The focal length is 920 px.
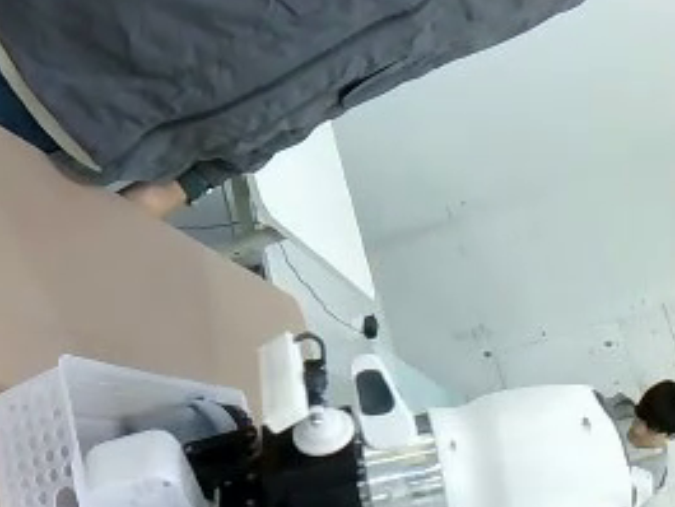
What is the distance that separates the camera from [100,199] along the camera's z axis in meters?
0.842

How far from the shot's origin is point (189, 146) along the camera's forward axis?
83.8 cm

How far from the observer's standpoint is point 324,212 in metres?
1.709

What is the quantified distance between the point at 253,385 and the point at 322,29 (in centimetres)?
47.5

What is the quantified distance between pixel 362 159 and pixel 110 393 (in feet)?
10.118

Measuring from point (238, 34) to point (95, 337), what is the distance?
0.904ft

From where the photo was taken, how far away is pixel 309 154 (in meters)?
1.742

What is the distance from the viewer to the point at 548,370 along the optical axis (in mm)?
3692

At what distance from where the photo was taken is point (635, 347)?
141.48 inches

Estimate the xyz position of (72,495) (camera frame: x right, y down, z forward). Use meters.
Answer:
(-0.160, 0.145, 0.529)

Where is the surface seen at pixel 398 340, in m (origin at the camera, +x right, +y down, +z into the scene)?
(0.264, 0.369, 3.952)

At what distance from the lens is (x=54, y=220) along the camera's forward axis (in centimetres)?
74.4

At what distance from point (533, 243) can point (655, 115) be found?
748 millimetres

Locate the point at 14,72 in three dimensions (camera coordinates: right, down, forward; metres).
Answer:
(-0.260, -0.150, 0.709)

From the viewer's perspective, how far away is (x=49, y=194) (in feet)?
2.470

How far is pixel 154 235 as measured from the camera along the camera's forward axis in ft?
3.054

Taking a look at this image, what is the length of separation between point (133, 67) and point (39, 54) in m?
0.078

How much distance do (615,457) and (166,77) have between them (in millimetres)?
454
